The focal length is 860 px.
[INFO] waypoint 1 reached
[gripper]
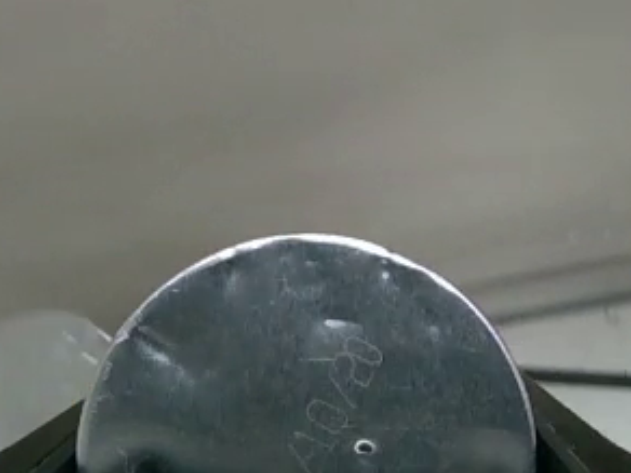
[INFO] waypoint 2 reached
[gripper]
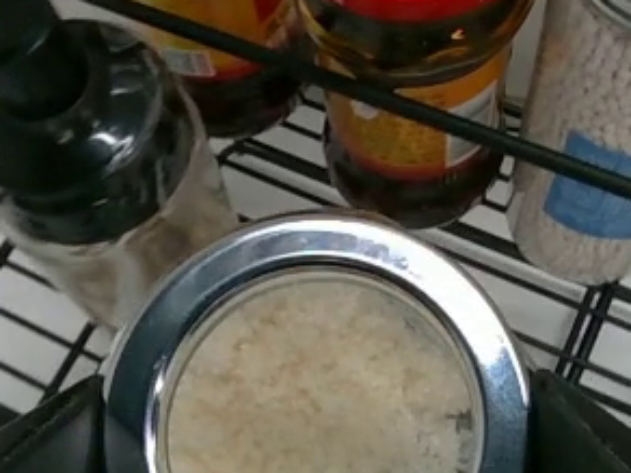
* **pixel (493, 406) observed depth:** 133 millimetres
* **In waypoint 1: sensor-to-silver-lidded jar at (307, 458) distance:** 100 millimetres
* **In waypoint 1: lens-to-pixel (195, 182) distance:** 430 millimetres
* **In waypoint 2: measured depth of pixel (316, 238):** 146 millimetres
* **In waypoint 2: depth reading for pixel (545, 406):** 128 millimetres
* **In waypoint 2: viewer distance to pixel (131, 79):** 220 millimetres
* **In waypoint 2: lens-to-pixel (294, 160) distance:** 493 millimetres
